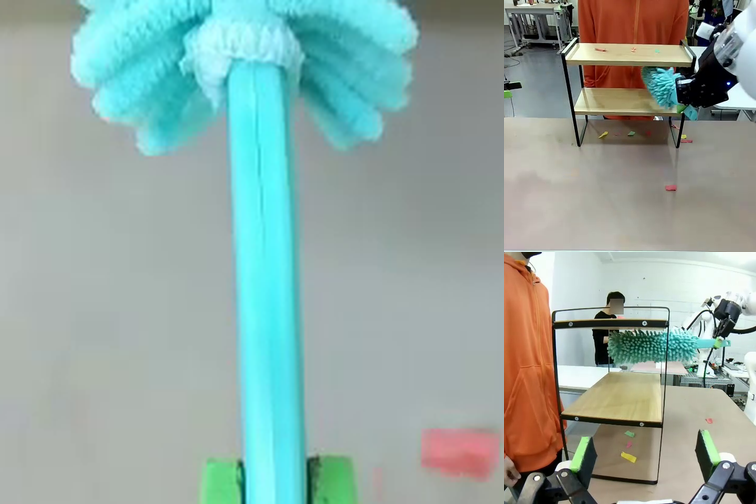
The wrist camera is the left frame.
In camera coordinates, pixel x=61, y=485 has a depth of 48.2 cm.
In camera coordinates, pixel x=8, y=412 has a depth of 49.9 cm.
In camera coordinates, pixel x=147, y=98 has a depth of 13.9 cm.
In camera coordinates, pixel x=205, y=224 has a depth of 47.2 cm.
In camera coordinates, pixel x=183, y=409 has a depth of 46.5 cm.
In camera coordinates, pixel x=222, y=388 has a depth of 45.9 cm.
